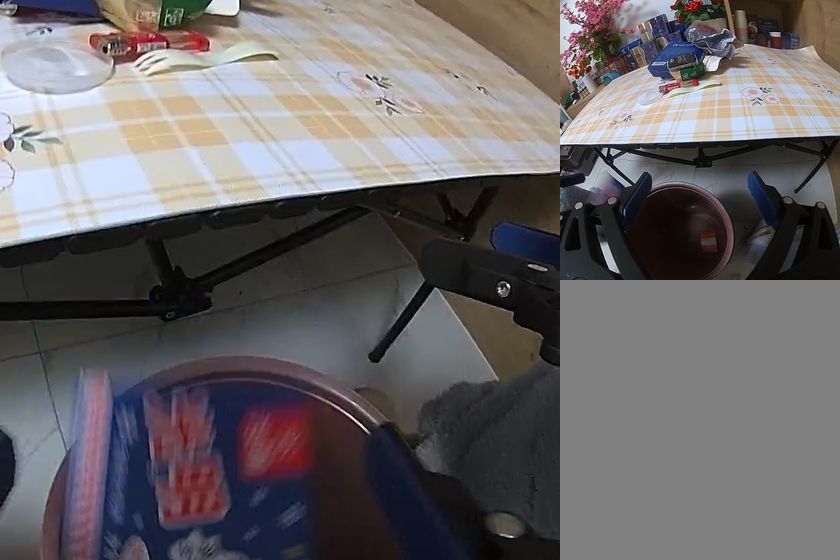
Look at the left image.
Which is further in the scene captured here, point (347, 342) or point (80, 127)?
point (347, 342)

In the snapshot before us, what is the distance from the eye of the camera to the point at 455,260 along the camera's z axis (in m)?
0.165

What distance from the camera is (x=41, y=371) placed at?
1.980 ft

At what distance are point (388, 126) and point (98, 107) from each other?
0.594 ft

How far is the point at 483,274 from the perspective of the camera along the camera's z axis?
15.5 centimetres

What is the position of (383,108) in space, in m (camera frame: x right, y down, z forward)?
(0.077, -0.119, 0.314)

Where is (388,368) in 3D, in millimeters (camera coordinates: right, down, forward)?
(194, 152, 806)

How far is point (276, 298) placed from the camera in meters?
0.830

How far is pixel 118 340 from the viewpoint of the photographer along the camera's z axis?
680mm

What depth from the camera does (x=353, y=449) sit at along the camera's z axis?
339 mm

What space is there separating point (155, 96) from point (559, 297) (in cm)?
21.3

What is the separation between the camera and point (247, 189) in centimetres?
20.4

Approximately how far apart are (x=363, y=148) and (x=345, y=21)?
283 mm

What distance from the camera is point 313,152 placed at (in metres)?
0.242

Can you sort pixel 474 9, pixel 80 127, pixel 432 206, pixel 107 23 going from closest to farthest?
pixel 80 127
pixel 107 23
pixel 432 206
pixel 474 9

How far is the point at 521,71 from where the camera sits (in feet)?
2.258

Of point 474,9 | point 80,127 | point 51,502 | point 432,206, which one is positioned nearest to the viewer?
point 80,127

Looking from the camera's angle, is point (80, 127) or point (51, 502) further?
point (51, 502)

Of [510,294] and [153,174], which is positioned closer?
[510,294]

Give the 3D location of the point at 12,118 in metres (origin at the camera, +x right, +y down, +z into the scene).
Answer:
(-0.127, -0.081, 0.194)

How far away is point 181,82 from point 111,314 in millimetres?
174

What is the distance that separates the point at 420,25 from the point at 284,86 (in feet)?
1.422
